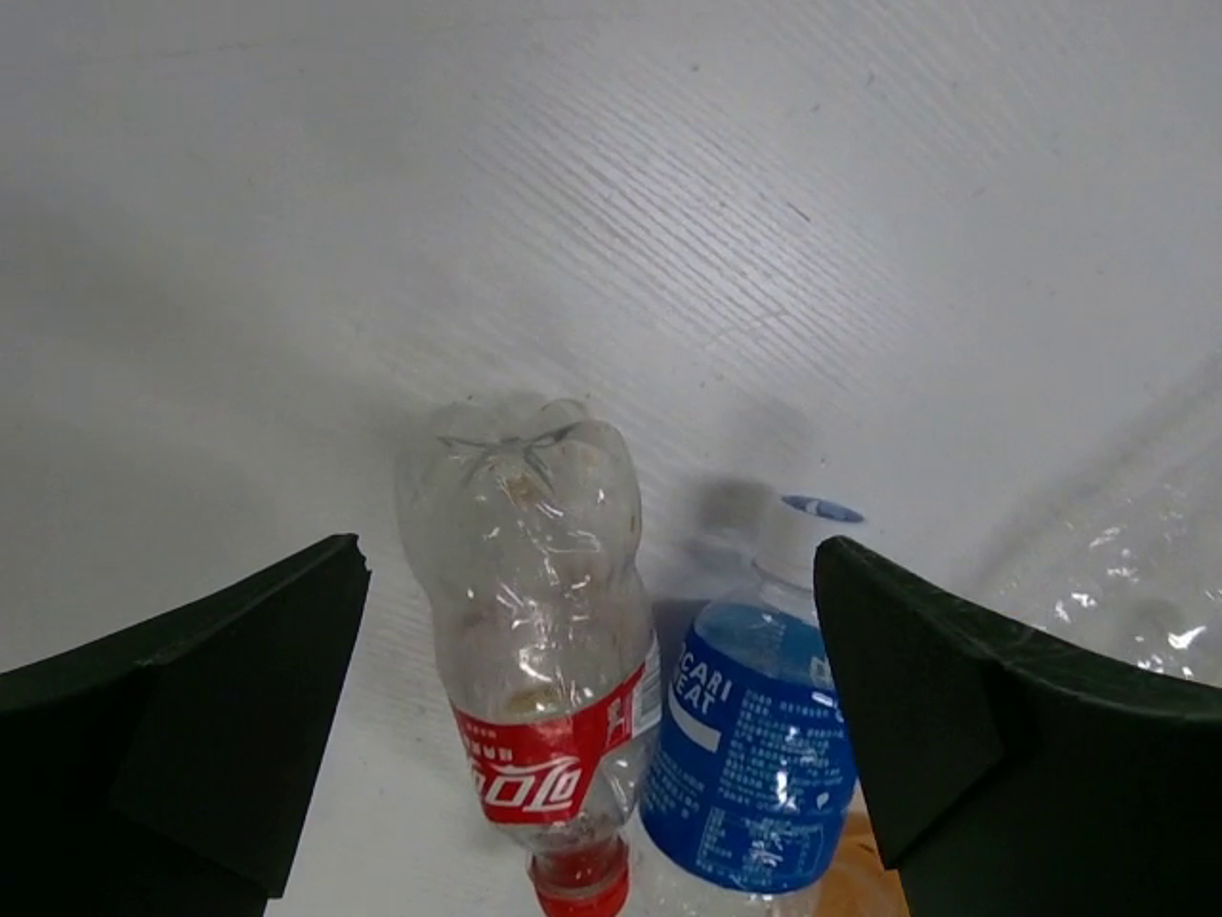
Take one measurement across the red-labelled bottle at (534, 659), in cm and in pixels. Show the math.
True size ≈ 6.1 cm
Opposite edges: (438, 671), (658, 645)
Size in pixels = √((658 − 438)² + (671 − 645)²) = 222 px
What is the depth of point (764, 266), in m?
0.230
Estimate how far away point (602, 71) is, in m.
0.200
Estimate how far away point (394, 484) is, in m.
0.215
